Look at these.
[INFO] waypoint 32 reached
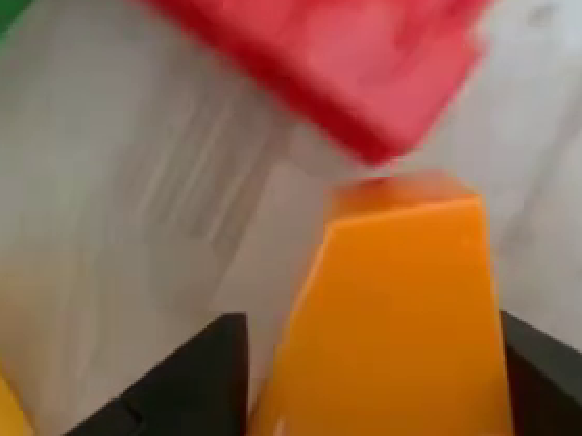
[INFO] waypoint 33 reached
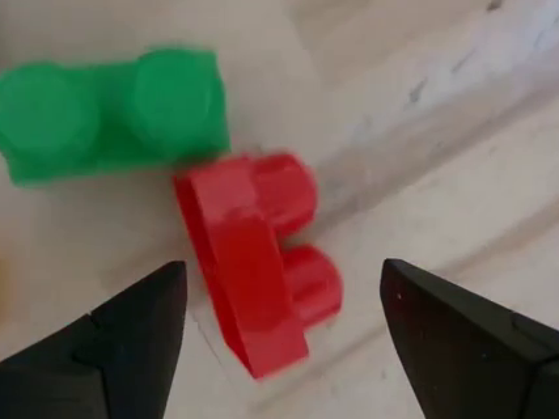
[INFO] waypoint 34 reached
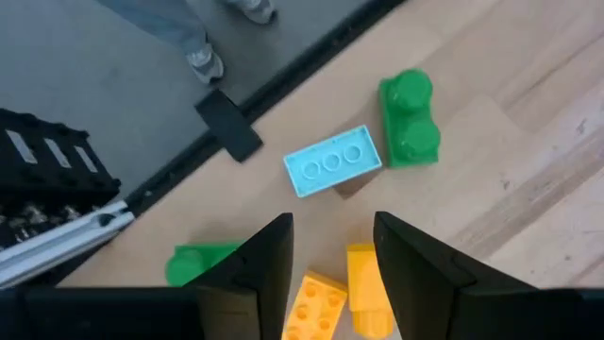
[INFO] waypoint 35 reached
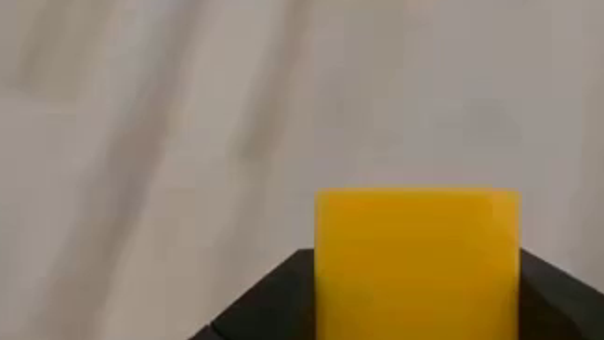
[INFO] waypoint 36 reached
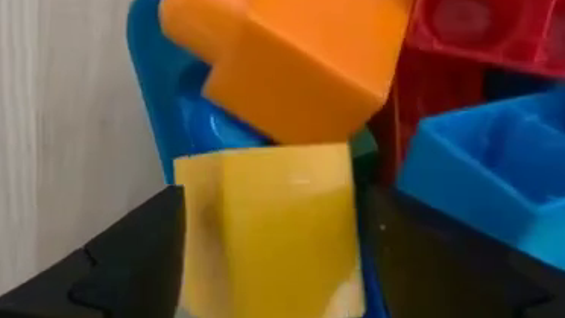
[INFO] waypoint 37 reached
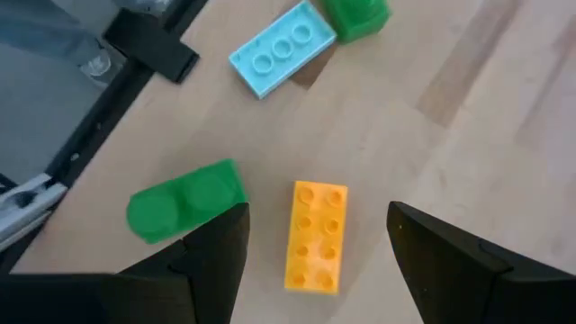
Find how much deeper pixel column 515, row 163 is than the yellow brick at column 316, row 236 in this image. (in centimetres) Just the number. 3.2
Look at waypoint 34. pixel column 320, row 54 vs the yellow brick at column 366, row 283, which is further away pixel column 320, row 54
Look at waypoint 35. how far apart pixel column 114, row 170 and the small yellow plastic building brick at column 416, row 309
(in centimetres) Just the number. 21.1
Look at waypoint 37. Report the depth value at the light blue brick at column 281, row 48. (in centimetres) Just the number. 18.5
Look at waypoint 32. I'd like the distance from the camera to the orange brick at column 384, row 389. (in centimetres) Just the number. 8.1
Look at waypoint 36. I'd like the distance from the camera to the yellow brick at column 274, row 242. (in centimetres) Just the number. 9.9
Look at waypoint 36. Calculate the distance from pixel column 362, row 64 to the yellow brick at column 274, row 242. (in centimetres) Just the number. 4.7
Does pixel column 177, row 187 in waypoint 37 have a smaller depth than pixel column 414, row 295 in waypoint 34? No.
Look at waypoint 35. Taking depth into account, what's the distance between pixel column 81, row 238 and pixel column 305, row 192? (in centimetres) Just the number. 9.8
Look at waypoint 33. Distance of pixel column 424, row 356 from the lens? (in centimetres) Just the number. 8.7
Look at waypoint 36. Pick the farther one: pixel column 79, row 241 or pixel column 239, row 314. pixel column 79, row 241
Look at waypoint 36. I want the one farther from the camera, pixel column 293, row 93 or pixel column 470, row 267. pixel column 293, row 93
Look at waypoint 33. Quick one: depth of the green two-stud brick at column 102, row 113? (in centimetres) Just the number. 10.3
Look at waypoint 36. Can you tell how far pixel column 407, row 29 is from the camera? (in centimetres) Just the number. 12.7
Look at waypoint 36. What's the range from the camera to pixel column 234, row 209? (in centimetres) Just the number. 9.6
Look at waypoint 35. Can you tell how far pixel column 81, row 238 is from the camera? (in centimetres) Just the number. 26.3
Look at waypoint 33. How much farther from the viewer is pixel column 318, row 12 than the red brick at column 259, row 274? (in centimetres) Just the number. 3.2
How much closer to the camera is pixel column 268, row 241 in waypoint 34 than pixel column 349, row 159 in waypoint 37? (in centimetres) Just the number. 11.5
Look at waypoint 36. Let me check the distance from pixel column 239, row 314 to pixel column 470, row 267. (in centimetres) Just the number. 4.4
